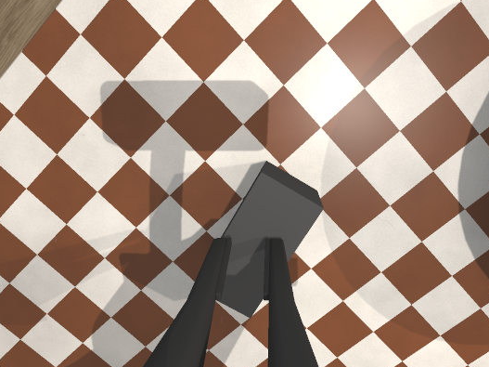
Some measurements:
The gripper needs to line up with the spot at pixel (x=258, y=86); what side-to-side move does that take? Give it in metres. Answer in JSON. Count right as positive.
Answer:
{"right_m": 0.005}
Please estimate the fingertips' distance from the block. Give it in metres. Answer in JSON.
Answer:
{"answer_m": 0.011}
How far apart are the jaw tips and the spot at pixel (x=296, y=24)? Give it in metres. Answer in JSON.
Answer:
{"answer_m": 0.113}
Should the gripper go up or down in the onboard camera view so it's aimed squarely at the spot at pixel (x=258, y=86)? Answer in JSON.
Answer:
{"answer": "up"}
